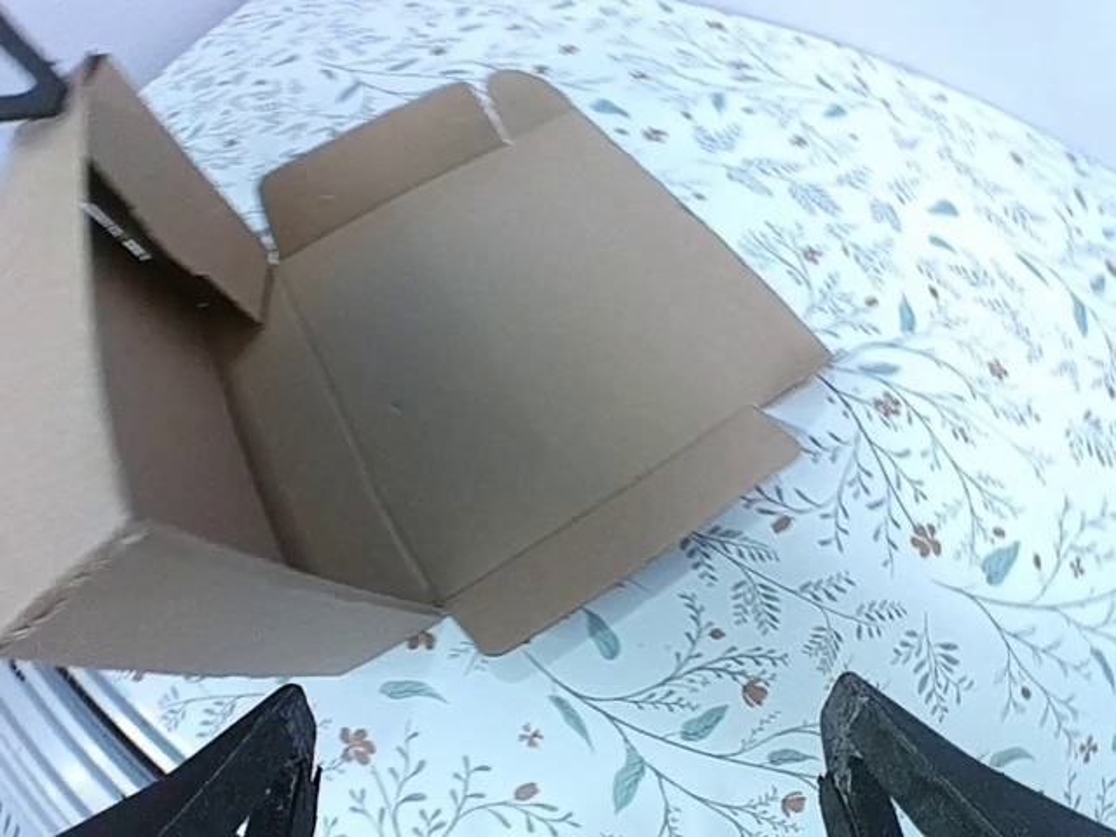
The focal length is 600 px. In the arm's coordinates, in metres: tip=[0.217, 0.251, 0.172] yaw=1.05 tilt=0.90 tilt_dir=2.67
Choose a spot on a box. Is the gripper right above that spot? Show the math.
Box: pixel (490, 379)
Spot straight below the gripper: (591, 703)
Offset right in the picture ≈ -0.046 m
Offset up in the picture ≈ 0.161 m
Picture right, in the arm's axes = (cos(yaw), sin(yaw)) = (cos(1.05), sin(1.05)) = (0.498, 0.867)
Picture up, in the arm's axes = (-sin(yaw), cos(yaw)) = (-0.867, 0.498)
Move = offset right * picture right + offset up * picture up = -0.046 * (0.498, 0.867) + 0.161 * (-0.867, 0.498) = (-0.162, 0.040) m
Target = tip + move = (0.217, 0.251) + (-0.162, 0.040) = (0.055, 0.291) m
Distance to move = sqrt((-0.162)^2 + 0.040^2) = 0.167 m
Lined up (within 0.02 m)? 0.167 >= 0.02, so no
